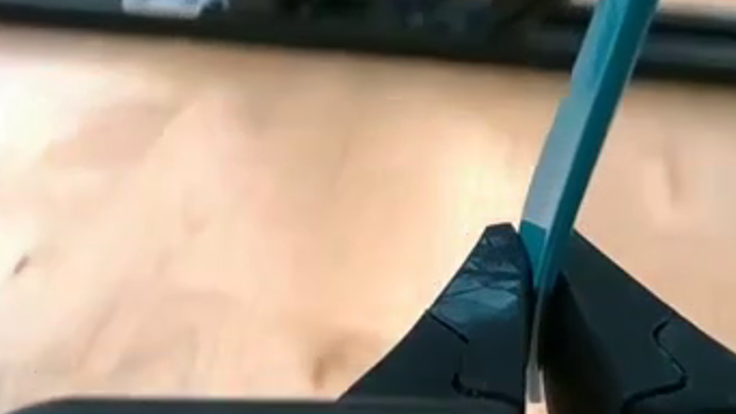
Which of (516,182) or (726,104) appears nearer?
(516,182)

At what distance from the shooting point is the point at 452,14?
0.421 metres

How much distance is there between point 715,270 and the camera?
0.271 m

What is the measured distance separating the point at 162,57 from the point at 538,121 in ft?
0.744

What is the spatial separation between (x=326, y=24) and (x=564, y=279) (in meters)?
0.362

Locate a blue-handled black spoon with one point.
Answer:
(624, 11)

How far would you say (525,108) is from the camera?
0.373m

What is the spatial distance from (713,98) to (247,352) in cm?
29.0

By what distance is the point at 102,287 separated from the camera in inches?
11.06

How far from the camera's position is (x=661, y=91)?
38.4cm

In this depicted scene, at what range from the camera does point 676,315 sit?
0.073m

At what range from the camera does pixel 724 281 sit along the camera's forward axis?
0.875ft

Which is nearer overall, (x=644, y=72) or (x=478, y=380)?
(x=478, y=380)

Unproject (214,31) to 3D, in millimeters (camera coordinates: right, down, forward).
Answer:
(-92, -108, 435)

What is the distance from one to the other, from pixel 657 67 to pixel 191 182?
265 mm

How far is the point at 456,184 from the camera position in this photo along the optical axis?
1.058 feet

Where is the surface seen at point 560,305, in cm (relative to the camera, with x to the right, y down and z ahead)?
(2.3, 1.2, 8.3)

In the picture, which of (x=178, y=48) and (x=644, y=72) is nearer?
(x=644, y=72)
